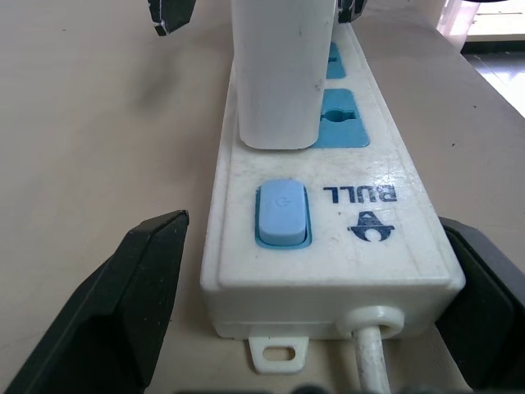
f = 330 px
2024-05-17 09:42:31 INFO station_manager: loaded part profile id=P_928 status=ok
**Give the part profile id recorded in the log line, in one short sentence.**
The part profile id is P_928.

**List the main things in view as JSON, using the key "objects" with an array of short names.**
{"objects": ["white power strip", "blue switch", "white plug or adapter", "white cable", "black gripper fingers", "light-coloured surface"]}

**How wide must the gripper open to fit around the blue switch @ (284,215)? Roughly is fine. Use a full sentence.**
The span of the blue switch @ (284,215) from edge to edge is 11 mm.

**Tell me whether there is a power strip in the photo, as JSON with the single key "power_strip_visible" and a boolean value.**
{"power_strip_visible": true}

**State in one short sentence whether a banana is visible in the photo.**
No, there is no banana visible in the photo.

